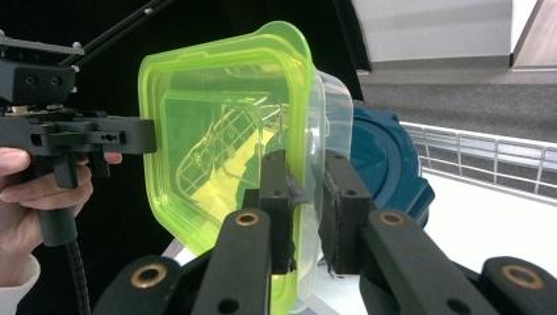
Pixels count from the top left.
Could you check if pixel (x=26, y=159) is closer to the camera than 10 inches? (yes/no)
Yes.

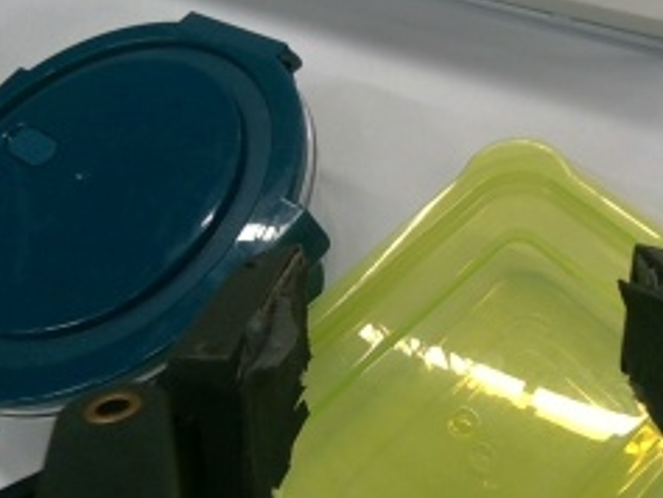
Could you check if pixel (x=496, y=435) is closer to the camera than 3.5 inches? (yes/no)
No.

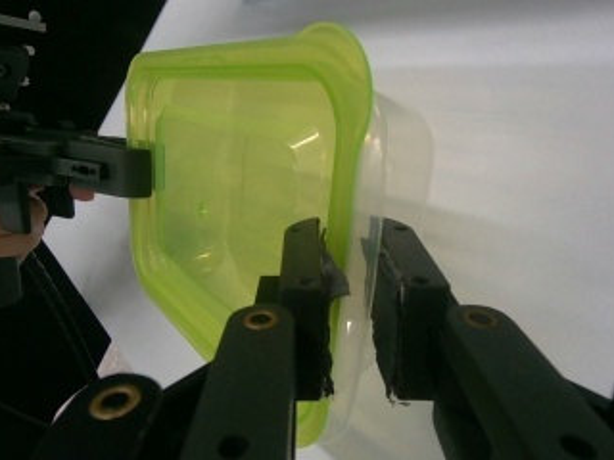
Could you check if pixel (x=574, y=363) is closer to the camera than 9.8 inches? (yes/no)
Yes.

